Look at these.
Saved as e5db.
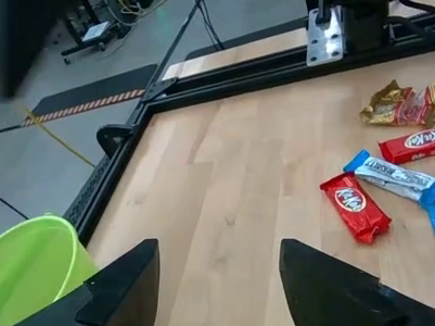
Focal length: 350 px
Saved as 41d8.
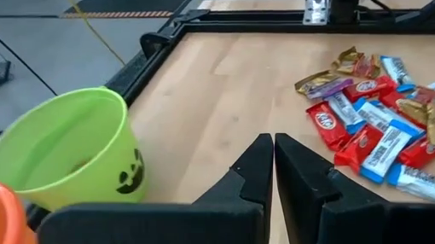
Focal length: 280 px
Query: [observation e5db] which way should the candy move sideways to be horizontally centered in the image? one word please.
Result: left
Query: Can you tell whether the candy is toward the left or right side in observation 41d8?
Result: right
